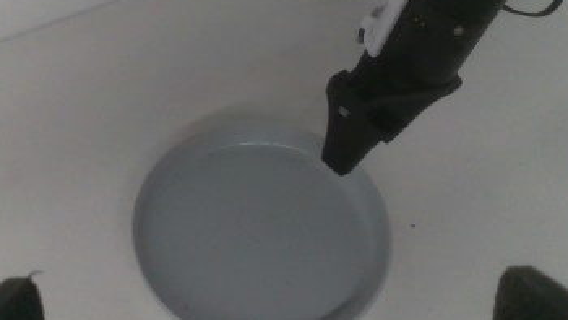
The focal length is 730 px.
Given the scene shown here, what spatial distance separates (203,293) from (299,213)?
0.317 ft

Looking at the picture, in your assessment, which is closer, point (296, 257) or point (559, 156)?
point (296, 257)

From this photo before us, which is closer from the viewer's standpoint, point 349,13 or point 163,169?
point 163,169

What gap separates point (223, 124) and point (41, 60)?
183 millimetres

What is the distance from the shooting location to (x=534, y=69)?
676 millimetres

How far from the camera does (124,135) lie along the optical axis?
23.49 inches

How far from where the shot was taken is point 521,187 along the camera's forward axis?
595 mm

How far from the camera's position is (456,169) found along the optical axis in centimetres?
60.1

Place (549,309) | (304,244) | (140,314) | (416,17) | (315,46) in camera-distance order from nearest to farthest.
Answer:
(549,309) < (416,17) < (140,314) < (304,244) < (315,46)

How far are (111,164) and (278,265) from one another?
16.0cm

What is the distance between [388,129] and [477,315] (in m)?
0.154

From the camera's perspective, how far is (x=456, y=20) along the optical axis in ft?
1.356

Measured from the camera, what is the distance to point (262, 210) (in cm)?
55.4

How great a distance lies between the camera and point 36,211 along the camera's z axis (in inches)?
21.44

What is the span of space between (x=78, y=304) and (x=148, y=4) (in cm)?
31.3

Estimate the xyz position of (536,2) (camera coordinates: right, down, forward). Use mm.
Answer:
(248, -156, 733)

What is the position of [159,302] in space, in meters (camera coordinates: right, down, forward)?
(-0.082, 0.095, 0.487)

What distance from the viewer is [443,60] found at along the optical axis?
0.434 m

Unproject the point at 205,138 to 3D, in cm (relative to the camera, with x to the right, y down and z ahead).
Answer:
(-6.2, -1.7, 57.7)

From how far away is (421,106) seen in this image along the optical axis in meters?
0.458

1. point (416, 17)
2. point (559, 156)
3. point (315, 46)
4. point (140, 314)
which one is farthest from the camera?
point (315, 46)

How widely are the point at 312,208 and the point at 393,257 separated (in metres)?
0.069

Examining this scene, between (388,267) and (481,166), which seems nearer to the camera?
(388,267)
